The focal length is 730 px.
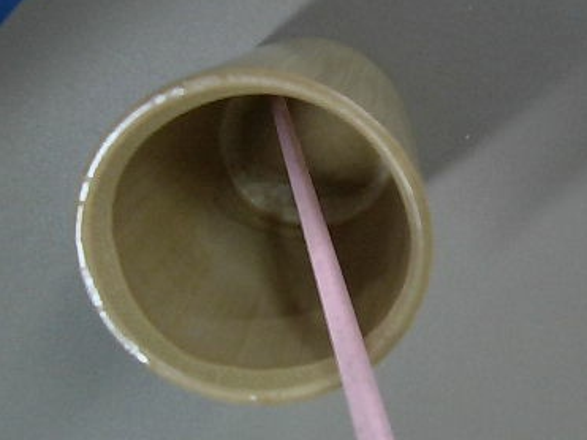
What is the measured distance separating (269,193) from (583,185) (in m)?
0.124

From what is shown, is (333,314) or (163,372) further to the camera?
(163,372)

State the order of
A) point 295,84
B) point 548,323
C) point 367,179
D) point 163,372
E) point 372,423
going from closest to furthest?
point 372,423 → point 295,84 → point 163,372 → point 367,179 → point 548,323

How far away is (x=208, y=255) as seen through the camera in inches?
9.19

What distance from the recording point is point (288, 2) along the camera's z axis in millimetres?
277

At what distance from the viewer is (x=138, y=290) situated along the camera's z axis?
0.187 meters

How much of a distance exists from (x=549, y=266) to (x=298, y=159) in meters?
0.136

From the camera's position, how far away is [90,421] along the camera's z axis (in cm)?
34.3

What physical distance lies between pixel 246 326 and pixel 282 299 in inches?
0.85

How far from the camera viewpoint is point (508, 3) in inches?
10.43

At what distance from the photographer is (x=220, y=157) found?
281 mm

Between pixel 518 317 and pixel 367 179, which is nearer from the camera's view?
pixel 367 179

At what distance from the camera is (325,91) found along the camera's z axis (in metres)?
0.158

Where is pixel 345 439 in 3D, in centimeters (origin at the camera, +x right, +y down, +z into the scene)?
(2.4, 10.0, 33.0)

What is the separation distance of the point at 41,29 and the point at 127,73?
35mm

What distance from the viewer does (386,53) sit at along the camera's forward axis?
27.6 centimetres

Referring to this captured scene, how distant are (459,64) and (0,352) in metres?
0.233

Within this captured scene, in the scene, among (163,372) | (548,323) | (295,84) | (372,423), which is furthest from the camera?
(548,323)

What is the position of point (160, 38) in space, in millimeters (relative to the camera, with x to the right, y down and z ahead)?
(-50, -69, 288)

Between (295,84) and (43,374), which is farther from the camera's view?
(43,374)

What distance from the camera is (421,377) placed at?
1.036 feet

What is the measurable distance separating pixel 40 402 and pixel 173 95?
22.9cm

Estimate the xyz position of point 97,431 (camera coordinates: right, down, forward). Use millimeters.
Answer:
(-89, 96, 344)
